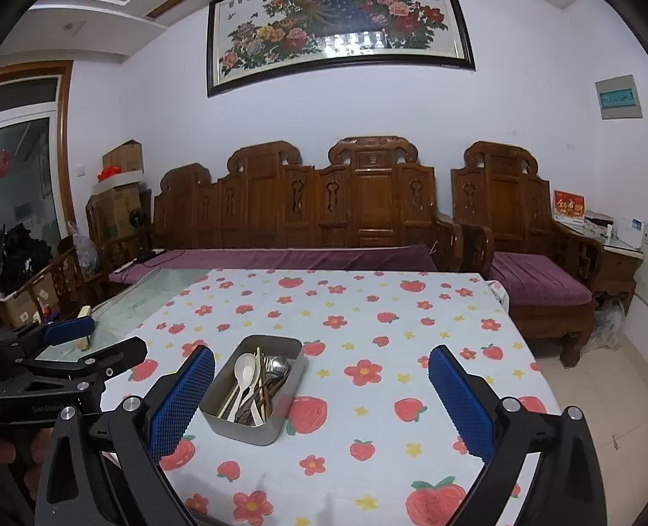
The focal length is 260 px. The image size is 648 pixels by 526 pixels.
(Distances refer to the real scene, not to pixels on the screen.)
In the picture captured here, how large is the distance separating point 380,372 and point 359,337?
0.385 feet

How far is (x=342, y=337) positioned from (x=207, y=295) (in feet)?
1.603

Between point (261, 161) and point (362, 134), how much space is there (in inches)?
25.94

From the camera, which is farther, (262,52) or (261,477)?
(262,52)

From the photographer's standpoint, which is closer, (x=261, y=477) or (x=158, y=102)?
(x=261, y=477)

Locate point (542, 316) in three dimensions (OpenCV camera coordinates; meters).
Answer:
(0.909, 0.209, 0.797)

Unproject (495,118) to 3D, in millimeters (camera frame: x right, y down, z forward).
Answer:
(1037, -890, 1172)

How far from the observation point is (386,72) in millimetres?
1257

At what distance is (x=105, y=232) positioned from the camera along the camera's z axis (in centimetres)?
159.4

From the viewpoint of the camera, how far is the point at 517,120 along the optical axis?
112.5 cm

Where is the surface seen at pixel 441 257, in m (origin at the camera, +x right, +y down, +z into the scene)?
(0.524, -0.029, 1.097)

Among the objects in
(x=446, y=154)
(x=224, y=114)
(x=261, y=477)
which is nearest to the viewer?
(x=261, y=477)

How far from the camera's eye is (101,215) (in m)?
1.531

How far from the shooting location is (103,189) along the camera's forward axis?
153.8cm

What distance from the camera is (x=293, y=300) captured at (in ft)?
2.423

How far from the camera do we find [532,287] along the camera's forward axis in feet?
2.707

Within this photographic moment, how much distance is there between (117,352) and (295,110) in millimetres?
1690

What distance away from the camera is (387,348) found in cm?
50.8

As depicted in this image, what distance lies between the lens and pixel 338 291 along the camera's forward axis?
77.1 cm

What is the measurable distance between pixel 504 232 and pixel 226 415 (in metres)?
1.595

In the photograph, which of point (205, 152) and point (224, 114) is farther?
point (205, 152)

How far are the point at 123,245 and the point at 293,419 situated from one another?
6.448 feet

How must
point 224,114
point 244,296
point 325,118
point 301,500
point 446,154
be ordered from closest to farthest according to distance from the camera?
point 301,500 → point 244,296 → point 446,154 → point 325,118 → point 224,114
